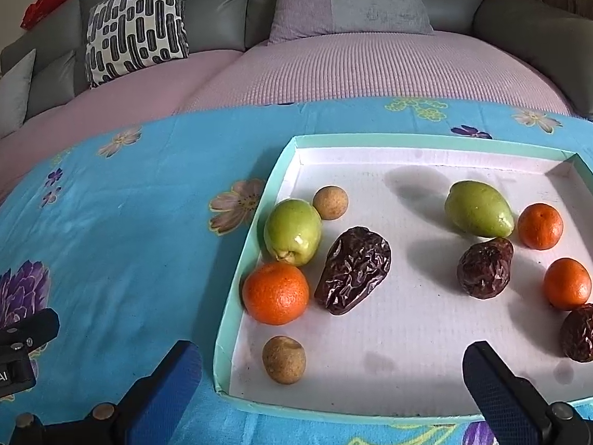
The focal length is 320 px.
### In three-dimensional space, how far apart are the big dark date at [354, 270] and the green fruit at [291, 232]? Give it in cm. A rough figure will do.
5 centimetres

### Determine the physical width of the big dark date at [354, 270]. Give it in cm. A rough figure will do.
3 centimetres

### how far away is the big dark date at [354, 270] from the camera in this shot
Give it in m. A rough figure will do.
0.19 metres

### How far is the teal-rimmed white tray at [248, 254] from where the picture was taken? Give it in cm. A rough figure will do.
20 centimetres

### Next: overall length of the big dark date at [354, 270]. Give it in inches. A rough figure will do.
2 inches

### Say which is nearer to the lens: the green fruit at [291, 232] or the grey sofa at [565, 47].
the green fruit

